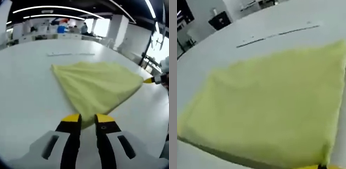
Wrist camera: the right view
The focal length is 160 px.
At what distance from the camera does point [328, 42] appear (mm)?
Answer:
267mm.
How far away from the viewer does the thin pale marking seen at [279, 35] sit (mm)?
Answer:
421mm.
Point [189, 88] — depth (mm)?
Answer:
503mm.
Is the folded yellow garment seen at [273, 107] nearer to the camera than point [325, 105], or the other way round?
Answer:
Point [325, 105].
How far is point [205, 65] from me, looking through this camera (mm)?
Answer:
586mm.
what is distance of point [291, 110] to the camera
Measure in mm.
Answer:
172mm.
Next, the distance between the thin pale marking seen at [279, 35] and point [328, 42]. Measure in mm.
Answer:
182mm.
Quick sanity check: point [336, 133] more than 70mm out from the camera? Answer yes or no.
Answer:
Yes.
